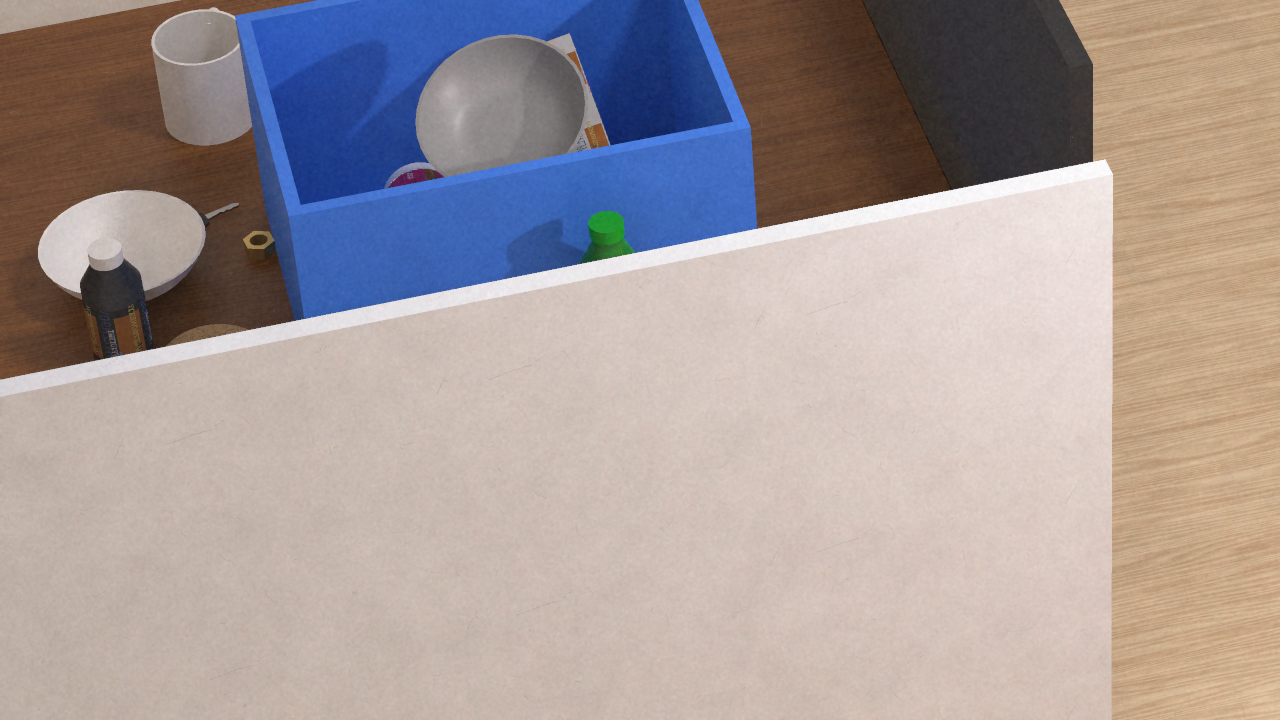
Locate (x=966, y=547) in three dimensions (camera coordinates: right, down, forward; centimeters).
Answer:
(27.3, 15.7, 365.5)

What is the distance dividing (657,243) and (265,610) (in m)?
0.508

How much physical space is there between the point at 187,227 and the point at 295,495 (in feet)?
1.945

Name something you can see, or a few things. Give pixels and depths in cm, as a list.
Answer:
- nut (259,245): 399.5 cm
- bottle (114,302): 381.7 cm

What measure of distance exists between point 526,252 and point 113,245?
368mm

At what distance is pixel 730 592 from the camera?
3625 millimetres

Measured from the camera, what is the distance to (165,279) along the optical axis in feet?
12.993

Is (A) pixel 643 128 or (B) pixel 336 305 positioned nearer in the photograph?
(B) pixel 336 305

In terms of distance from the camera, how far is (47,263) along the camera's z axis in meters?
3.944

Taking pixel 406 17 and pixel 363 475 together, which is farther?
pixel 406 17

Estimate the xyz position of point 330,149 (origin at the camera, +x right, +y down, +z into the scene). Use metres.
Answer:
(-0.283, -0.192, 3.995)

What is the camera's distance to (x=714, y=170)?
3.739m

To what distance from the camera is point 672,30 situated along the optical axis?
13.016 feet

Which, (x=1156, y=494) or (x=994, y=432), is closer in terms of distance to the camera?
(x=994, y=432)

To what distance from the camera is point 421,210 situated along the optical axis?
3696 mm

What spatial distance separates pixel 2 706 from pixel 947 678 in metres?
0.810

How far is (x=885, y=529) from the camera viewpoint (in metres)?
3.621

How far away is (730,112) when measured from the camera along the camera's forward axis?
373.7 centimetres
